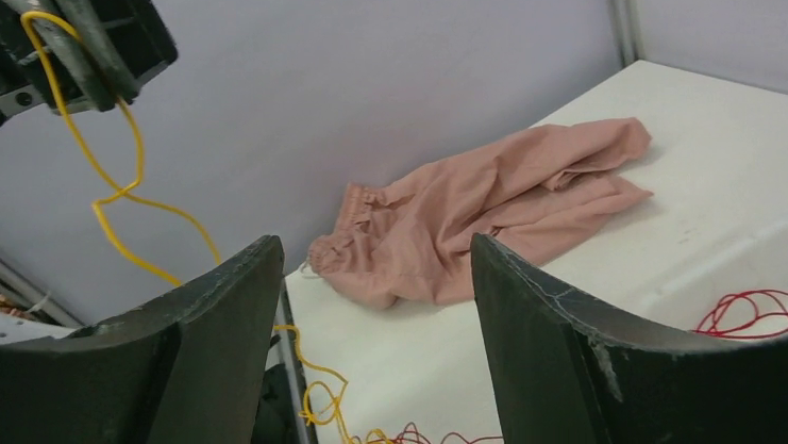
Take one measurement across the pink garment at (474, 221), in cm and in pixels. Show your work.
Physical size ≈ 41.8 cm
Endpoints: (315, 271), (619, 176)
Size in the image = √((619 - 315)² + (271 - 176)²) = 318 px
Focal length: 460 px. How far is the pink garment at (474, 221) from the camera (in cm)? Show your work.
Distance from the camera = focal length · physical size / size in the image = 460 · 41.8 / 318 = 60.5 cm
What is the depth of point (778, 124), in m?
0.54
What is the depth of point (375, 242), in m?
0.65
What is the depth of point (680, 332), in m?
0.07
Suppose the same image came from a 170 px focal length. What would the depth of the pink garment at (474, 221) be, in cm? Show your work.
Distance from the camera = focal length · physical size / size in the image = 170 · 41.8 / 318 = 22.3 cm
